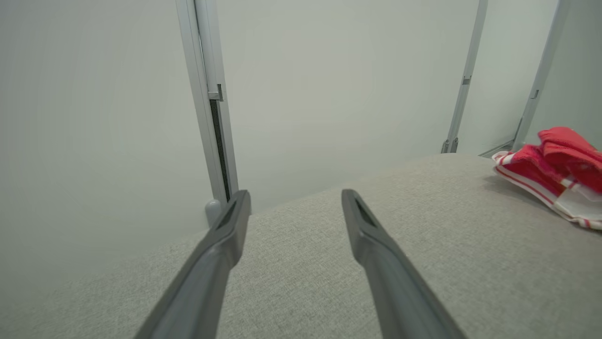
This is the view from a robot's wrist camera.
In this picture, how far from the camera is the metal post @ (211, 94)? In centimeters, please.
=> 49.3 centimeters
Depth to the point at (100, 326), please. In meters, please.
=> 0.156 meters
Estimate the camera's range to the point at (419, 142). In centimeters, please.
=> 96.8 centimeters
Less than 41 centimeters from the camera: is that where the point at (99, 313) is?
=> Yes
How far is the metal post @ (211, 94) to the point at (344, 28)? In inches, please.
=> 15.2 inches
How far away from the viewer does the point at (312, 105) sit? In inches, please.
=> 24.6 inches
